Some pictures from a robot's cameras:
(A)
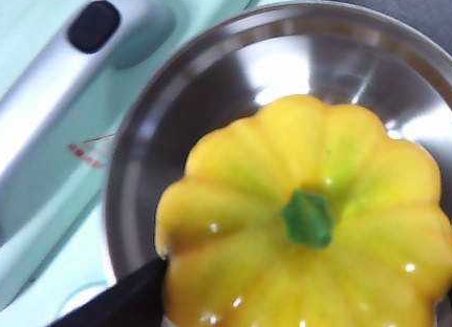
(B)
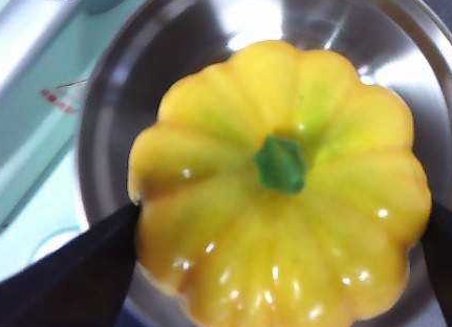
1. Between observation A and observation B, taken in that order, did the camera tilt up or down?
down
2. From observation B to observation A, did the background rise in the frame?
no
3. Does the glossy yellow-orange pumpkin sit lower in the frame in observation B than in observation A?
no
